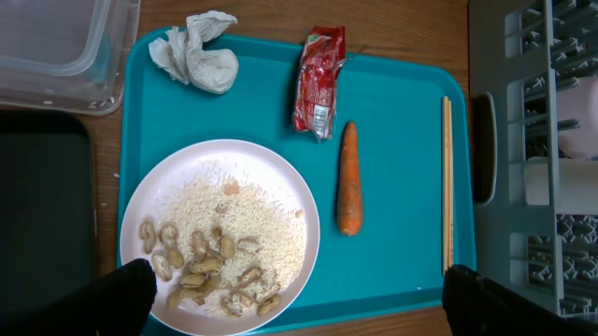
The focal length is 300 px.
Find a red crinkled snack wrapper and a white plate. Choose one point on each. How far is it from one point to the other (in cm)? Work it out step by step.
Red crinkled snack wrapper: pixel (322, 55), depth ~ 33.8 cm
White plate: pixel (249, 162), depth ~ 31.2 cm
Difference in the image plane ~ 14.3 cm
Depth difference = 33.8 - 31.2 = 2.6 cm
Distance = sqrt(difference in the image plane**2 + depth difference**2) = sqrt(14.3**2 + 2.6**2) = 14.5 cm
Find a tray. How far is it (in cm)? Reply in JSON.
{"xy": [377, 276], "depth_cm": 36.1}
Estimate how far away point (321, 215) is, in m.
0.34
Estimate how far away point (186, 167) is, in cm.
29.4
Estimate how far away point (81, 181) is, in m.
0.27
